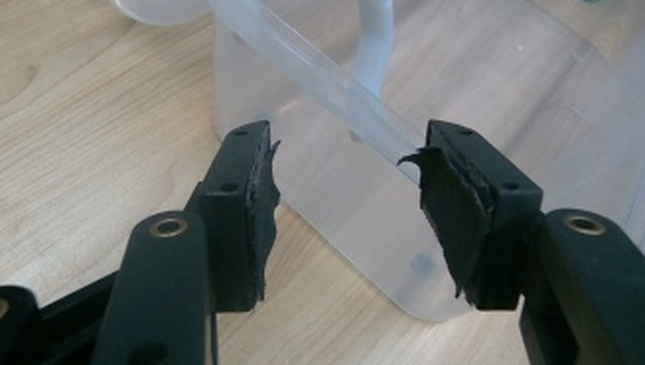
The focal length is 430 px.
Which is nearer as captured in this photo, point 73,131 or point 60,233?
point 60,233

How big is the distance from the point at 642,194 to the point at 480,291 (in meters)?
0.113

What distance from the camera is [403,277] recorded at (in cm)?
22.3

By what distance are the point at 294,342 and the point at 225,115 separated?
0.114 metres

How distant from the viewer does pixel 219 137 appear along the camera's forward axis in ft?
0.770

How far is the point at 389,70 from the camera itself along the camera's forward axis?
292mm

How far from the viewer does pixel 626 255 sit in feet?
0.218

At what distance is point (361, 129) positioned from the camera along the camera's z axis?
0.141 m

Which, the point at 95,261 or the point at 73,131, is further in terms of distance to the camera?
the point at 73,131

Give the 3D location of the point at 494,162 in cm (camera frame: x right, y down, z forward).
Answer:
(3.5, -0.4, 8.8)

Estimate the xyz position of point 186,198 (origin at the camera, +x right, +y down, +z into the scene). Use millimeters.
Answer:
(-69, 8, 216)

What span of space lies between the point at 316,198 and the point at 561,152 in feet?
0.594

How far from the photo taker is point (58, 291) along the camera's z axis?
18.3 centimetres

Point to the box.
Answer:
[450,113]

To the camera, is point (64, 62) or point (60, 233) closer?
point (60, 233)

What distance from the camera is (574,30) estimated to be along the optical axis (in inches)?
14.59

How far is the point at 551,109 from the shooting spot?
0.314 metres

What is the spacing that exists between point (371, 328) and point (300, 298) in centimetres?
3.7
